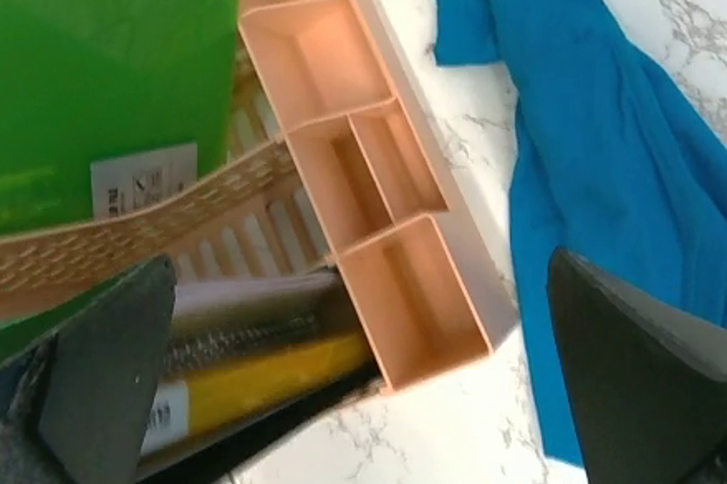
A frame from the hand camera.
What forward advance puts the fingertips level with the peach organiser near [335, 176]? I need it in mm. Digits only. 184
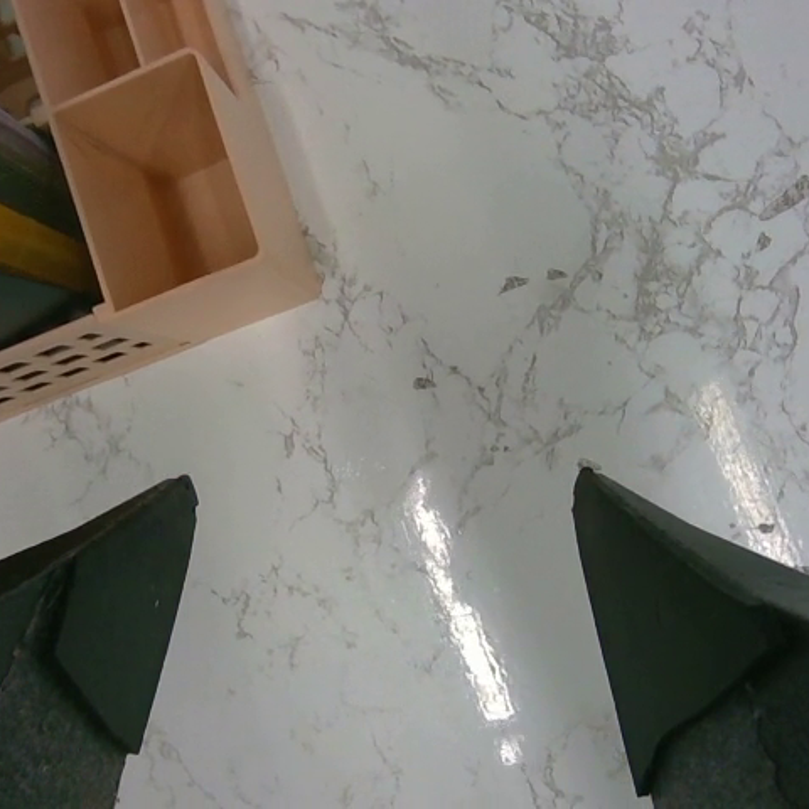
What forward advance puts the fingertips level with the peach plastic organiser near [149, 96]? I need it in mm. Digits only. 178
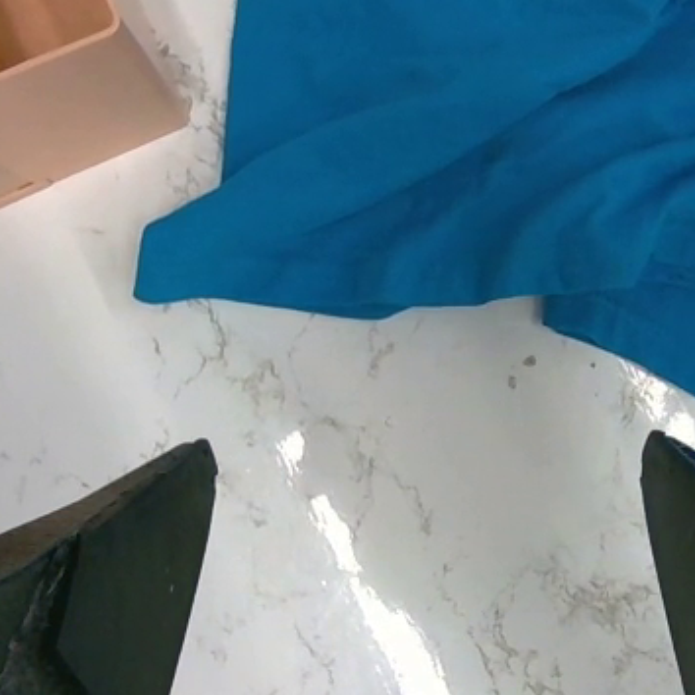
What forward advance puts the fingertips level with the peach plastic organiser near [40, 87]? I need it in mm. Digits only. 147
